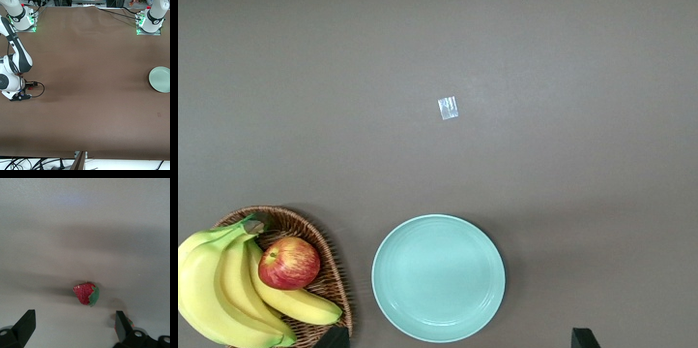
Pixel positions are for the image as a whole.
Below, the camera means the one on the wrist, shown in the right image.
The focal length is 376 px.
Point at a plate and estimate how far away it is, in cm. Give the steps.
Pixel: (438, 276)
Edges: (391, 231), (485, 325)
Apparent size = √((485 − 391)² + (325 − 231)²) = 133 px
Real size ≈ 19.9 cm
Distance from the camera = focal length × real size / apparent size = 376 × 19.9 / 133 = 56.3 cm
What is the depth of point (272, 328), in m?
0.52
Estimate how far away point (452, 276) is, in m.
0.58
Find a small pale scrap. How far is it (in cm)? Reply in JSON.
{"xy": [447, 107], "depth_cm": 54.6}
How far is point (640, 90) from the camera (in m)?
0.54
